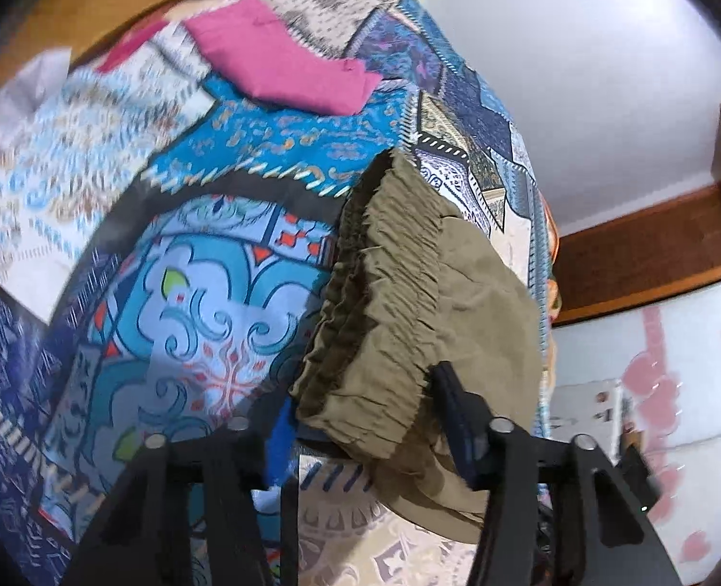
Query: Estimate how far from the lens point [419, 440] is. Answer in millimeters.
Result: Somewhere near 105 millimeters.
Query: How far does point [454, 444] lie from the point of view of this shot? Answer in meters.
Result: Depth: 0.079 meters.
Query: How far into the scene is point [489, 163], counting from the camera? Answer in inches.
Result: The camera is 16.5 inches from point [489, 163].
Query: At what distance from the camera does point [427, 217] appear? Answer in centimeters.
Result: About 15.2 centimeters.
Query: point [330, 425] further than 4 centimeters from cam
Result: yes
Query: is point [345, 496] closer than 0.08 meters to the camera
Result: no
